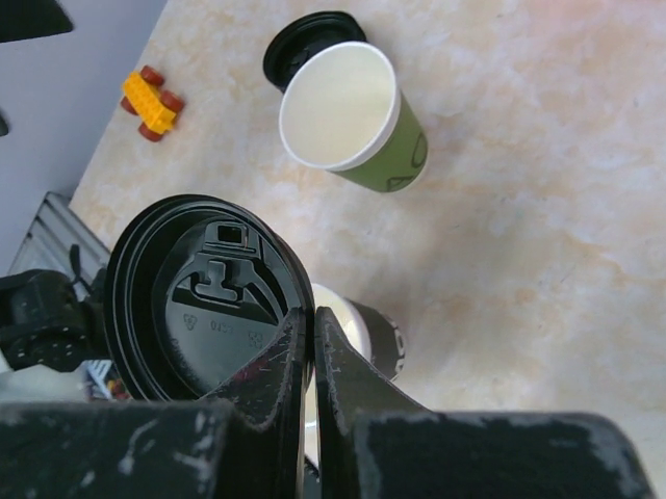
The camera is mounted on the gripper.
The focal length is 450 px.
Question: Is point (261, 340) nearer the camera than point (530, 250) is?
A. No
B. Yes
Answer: B.

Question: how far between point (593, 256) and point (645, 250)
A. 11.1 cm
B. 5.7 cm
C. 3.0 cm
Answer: C.

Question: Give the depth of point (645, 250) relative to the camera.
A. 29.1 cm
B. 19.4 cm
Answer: A.

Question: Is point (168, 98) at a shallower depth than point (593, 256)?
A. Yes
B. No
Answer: B.

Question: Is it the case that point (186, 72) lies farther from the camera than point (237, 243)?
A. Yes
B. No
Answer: A.

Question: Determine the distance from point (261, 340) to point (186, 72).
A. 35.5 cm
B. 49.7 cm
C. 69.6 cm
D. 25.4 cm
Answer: B.

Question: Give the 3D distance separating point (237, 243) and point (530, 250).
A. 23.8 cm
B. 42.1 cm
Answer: A.

